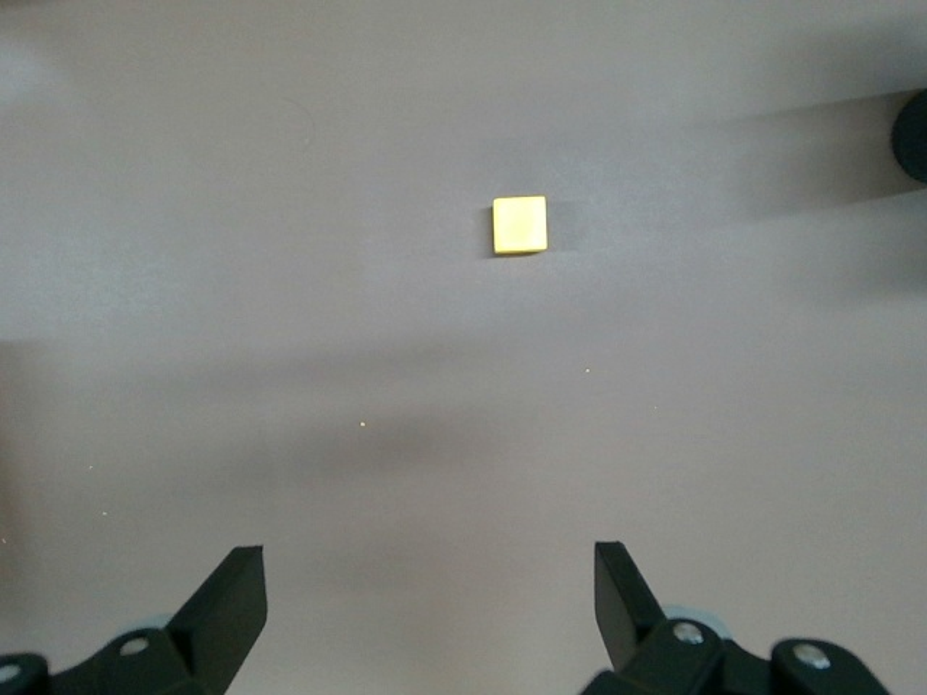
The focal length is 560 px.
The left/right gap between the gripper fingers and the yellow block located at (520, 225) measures 7cm to the right.
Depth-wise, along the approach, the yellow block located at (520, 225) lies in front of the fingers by 39cm.
